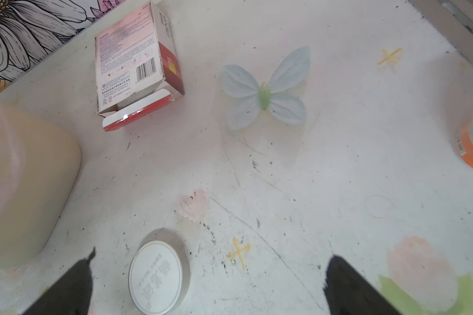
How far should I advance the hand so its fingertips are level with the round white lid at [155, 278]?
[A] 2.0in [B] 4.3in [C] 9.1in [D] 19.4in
B
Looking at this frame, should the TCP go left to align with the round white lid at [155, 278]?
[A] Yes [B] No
A
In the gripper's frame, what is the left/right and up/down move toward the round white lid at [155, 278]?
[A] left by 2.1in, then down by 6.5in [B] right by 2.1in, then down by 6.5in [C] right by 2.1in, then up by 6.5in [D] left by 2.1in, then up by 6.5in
A
